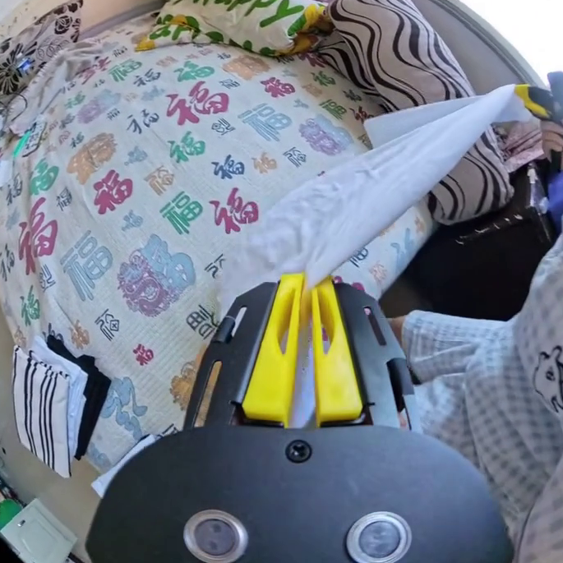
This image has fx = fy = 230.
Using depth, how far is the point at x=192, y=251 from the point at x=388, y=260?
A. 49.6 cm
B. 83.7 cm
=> A. 49.6 cm
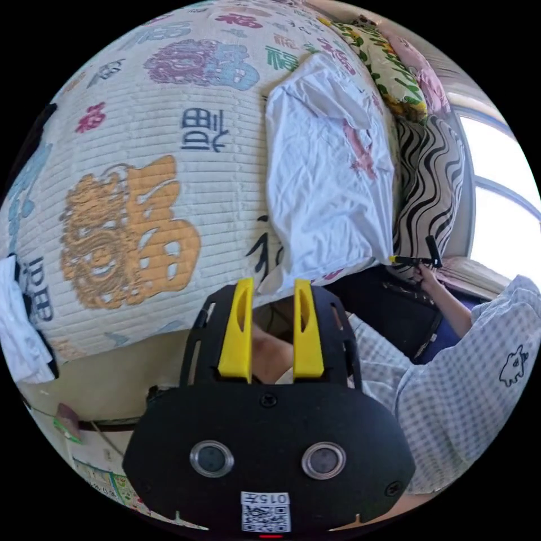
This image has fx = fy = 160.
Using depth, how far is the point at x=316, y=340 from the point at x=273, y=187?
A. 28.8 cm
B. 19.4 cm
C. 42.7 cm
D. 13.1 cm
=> B. 19.4 cm
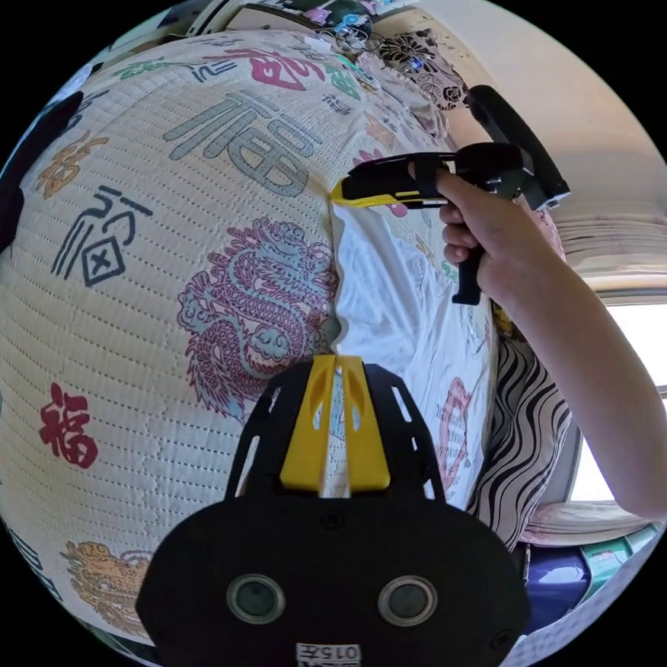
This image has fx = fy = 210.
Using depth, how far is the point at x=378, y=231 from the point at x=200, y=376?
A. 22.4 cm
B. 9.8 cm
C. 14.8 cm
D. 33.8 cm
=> A. 22.4 cm
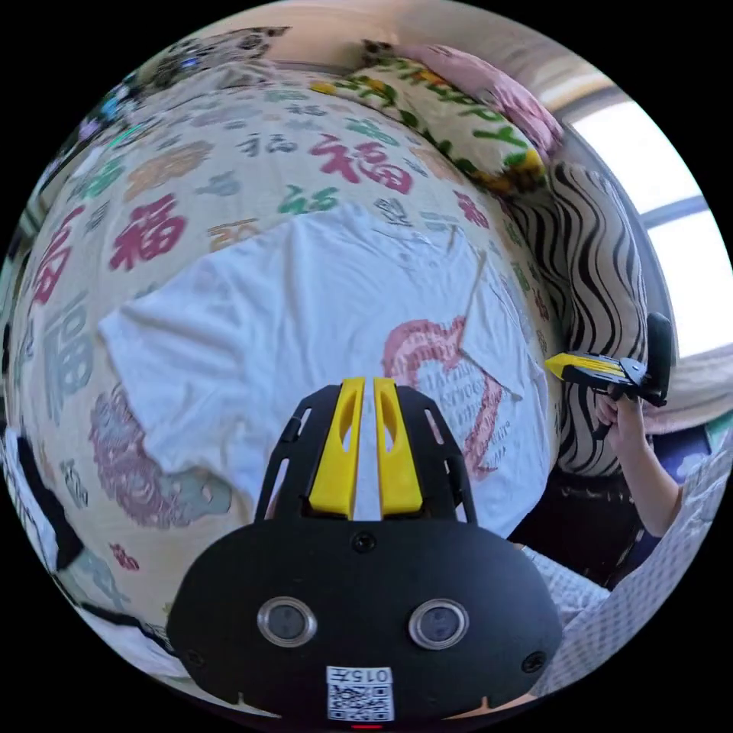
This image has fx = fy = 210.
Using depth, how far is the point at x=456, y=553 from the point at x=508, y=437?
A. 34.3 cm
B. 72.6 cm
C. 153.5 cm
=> A. 34.3 cm
